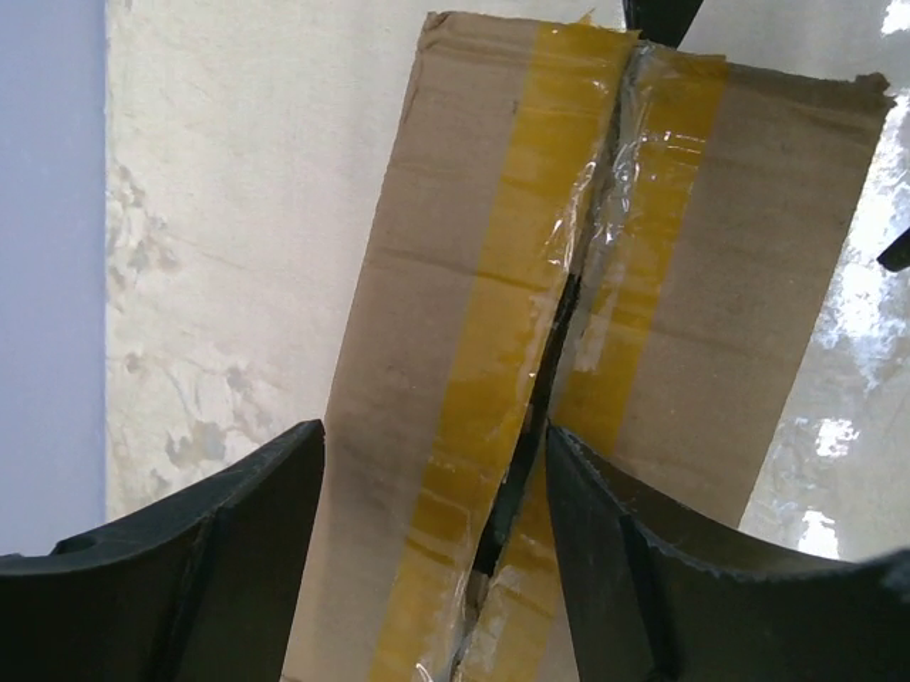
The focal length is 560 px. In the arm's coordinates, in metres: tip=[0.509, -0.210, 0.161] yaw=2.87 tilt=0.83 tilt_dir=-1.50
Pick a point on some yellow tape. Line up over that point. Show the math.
Yellow tape: pixel (579, 60)
Spot straight below the gripper: (433, 436)
Gap right in the image ≈ 0.036 m
Gap up in the image ≈ 0.095 m
Image right, in the arm's axes = (cos(yaw), sin(yaw)) = (cos(2.87), sin(2.87)) = (-0.963, 0.268)
Image up, in the arm's axes = (-sin(yaw), cos(yaw)) = (-0.268, -0.963)
Move = gap right · image right + gap up · image up = 0.036 · (-0.963, 0.268) + 0.095 · (-0.268, -0.963) = (-0.060, -0.082) m
Target = tip + move = (0.509, -0.210) + (-0.060, -0.082) = (0.449, -0.292) m
Distance to move = √((-0.060)² + (-0.082)²) = 0.102 m
Lined up to begin with (within 0.02 m)? 0.102 ≥ 0.02, so no
